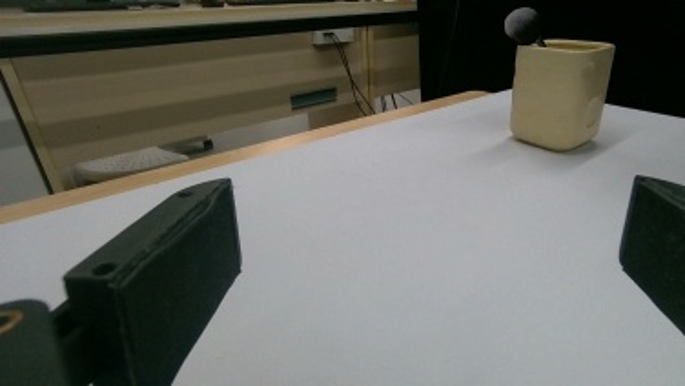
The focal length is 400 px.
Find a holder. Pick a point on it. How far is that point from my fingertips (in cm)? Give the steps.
Where the fingertips would meet: pixel (420, 194), depth: about 11.4 cm
Holder: pixel (558, 93), depth: about 40.4 cm
Ahead = object depth - fingertip depth = 40.4 - 11.4 = 29.0 cm
Right of the fingertips: about 16.6 cm
Down from the fingertips: about -8.4 cm
Distance = sqrt(ahead^2 + right^2 + down^2) = sqrt(29.0^2 + 16.6^2 + (-8.4)^2) = 34.5 cm
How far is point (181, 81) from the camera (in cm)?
128.0
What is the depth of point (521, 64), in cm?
42.4
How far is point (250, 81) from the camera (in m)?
1.422
